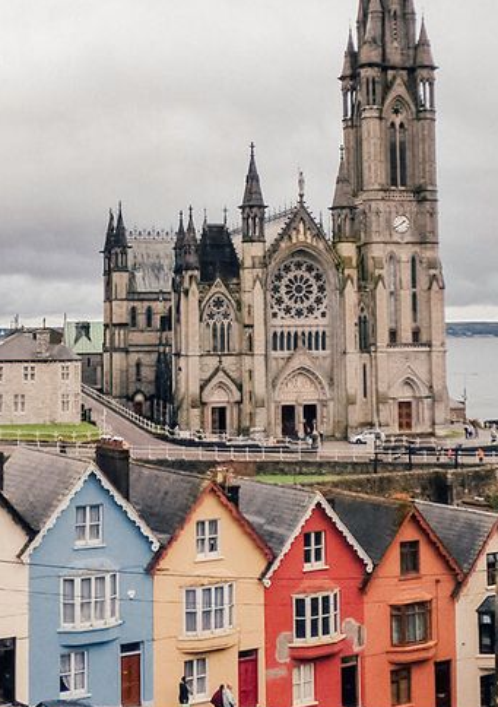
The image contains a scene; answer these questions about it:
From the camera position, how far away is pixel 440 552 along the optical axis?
4013cm

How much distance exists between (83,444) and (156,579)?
23.5m

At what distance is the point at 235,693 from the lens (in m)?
36.5

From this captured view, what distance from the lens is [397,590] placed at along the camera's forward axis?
39.2 meters

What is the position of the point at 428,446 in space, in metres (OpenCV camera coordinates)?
(11.93, 6.08, 76.71)

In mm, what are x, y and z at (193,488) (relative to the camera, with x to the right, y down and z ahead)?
(-1779, 4257, 36827)

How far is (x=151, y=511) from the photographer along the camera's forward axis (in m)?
38.0

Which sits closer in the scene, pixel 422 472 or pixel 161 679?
pixel 161 679

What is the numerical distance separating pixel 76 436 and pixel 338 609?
3466cm

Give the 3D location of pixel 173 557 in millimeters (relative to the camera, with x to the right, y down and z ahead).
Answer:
(-2353, 6213, 35887)

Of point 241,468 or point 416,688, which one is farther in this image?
point 241,468

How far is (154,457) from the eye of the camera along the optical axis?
64519 mm

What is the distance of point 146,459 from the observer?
6338cm

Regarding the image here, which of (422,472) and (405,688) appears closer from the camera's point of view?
(405,688)

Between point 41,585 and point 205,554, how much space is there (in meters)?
5.29

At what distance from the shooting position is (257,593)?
122 ft

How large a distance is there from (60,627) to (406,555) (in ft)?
40.1

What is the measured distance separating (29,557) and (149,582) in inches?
153

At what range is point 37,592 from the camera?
111 feet

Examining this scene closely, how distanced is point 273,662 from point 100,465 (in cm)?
826

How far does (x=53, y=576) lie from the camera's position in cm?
3420
